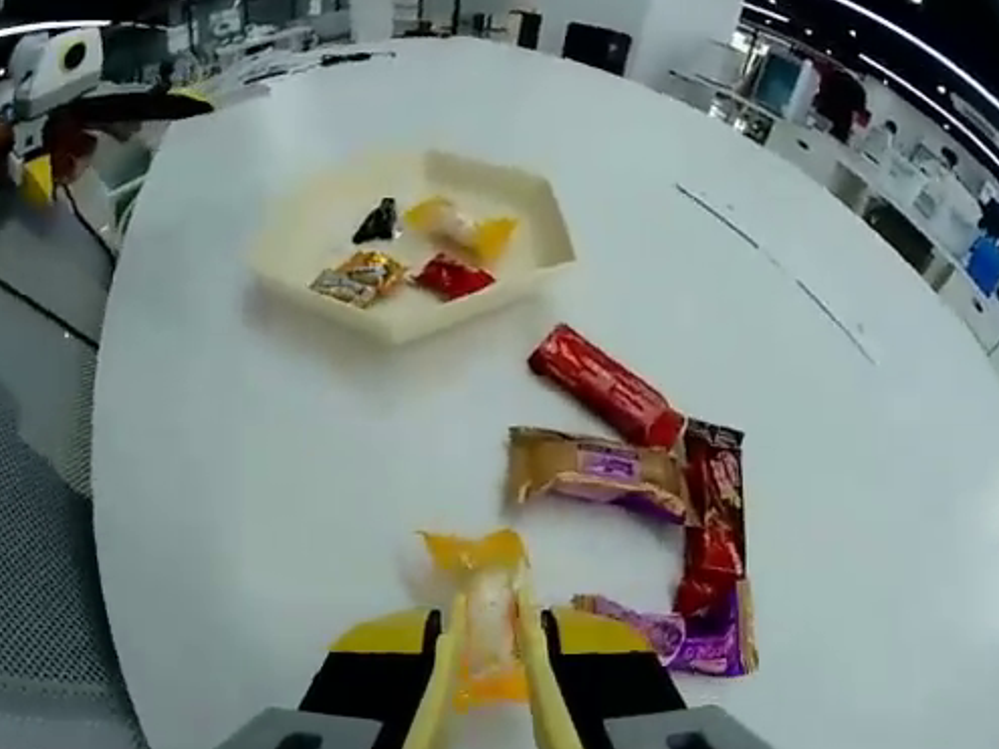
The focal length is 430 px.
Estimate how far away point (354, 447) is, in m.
0.189
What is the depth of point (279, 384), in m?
0.204
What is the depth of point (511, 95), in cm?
56.8
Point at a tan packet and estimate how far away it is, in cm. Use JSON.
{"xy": [592, 469], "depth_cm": 17.3}
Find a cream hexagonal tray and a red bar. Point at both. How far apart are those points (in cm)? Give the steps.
Cream hexagonal tray: at (287, 243), depth ≈ 24.4 cm
Red bar: at (604, 384), depth ≈ 20.7 cm
Difference across the image ≈ 21.9 cm
Depth difference = 24.4 − 20.7 = 3.7 cm
Straight-line distance = √(difference across the image² + depth difference²) = √(21.9² + 3.7²) = 22.2 cm
